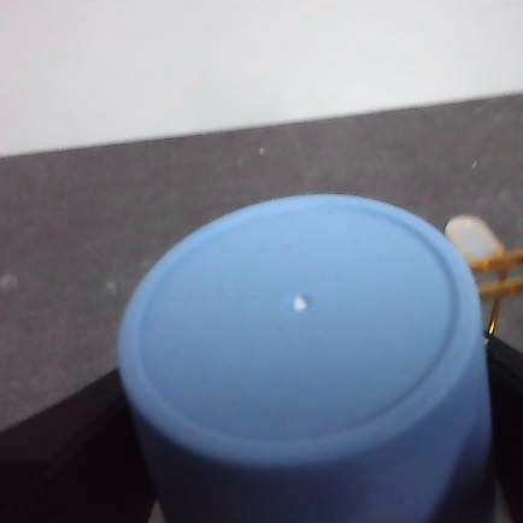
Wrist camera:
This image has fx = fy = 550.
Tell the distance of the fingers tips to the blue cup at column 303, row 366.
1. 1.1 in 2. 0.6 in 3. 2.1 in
3. 2.1 in
